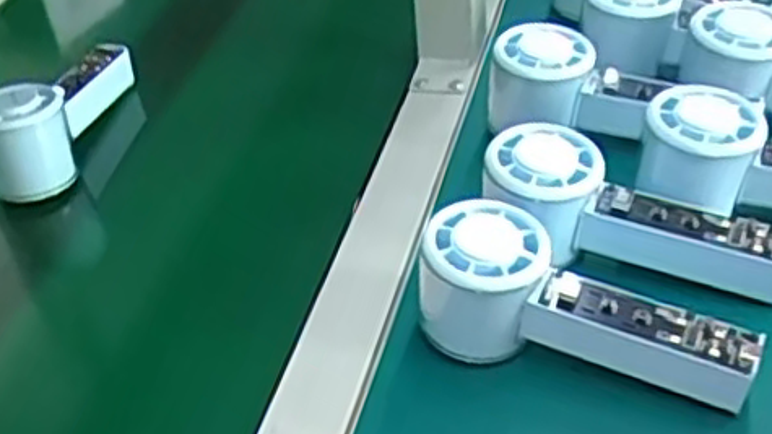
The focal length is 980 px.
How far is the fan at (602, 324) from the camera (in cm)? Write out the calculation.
Endpoints: (419, 272), (766, 337)
Real span ≈ 16.6 cm
Apparent span = sqrt((766 - 419)^2 + (337 - 272)^2) = 353 px
Depth = focal length * real span / apparent span = 980 * 16.6 / 353 = 46.1 cm
